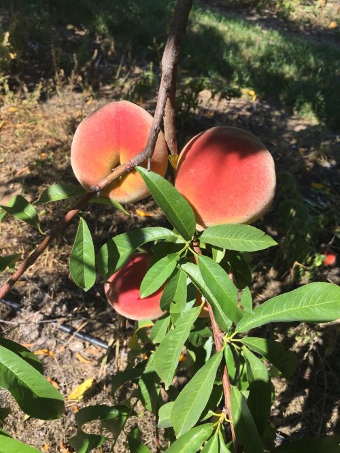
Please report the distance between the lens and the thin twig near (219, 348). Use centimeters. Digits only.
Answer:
46.0
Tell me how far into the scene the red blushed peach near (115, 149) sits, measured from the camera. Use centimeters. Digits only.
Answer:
50.0
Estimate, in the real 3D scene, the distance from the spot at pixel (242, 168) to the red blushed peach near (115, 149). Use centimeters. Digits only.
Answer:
10.3
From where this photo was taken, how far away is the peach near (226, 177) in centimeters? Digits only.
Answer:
48.5
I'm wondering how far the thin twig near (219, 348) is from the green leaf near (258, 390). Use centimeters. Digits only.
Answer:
4.3
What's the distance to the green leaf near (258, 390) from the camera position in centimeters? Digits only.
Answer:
46.1
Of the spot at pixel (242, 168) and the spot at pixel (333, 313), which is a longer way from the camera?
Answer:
spot at pixel (242, 168)
